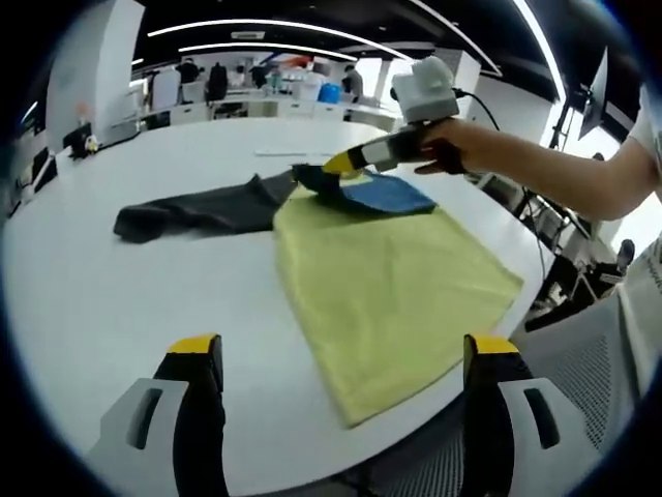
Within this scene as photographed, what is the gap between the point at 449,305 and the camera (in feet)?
0.765

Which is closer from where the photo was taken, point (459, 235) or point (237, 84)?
point (459, 235)

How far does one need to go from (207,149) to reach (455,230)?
62.6 centimetres

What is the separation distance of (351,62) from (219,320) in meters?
7.326

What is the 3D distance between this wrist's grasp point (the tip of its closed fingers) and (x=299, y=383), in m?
0.066

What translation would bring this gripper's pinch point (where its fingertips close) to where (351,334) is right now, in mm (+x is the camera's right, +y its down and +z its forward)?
(12, 30, 61)

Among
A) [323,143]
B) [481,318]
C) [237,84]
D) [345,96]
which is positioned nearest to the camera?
[481,318]

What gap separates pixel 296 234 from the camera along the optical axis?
274mm

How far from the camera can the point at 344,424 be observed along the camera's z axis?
12.3 centimetres

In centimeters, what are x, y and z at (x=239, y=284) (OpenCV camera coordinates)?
(-10.1, 3.9, 20.1)

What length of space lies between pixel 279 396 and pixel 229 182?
35.0 centimetres

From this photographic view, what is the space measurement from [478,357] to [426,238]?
0.273m

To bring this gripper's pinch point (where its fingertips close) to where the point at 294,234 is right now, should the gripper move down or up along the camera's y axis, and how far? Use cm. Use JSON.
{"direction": "up", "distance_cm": 6.3}

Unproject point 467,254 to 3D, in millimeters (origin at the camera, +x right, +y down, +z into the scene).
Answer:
(212, 16, 326)

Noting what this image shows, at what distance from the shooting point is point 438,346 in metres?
0.189

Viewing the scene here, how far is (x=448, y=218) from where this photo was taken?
407 mm

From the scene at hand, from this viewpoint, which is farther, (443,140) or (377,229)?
(377,229)

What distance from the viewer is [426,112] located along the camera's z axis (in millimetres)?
190

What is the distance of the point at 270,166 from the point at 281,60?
6.472 metres

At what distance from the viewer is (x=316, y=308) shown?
20.1 centimetres

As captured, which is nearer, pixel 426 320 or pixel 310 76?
pixel 426 320

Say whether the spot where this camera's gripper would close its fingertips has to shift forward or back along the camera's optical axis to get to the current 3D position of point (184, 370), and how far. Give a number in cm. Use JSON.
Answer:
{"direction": "back", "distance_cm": 6.2}

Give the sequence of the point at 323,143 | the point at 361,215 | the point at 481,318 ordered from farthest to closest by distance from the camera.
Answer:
the point at 323,143, the point at 361,215, the point at 481,318

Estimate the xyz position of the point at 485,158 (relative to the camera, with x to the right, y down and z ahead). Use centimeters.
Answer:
(15.5, -9.2, 18.5)

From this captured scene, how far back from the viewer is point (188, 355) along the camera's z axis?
71 millimetres

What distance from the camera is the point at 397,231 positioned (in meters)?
0.329

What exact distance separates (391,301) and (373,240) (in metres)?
0.100
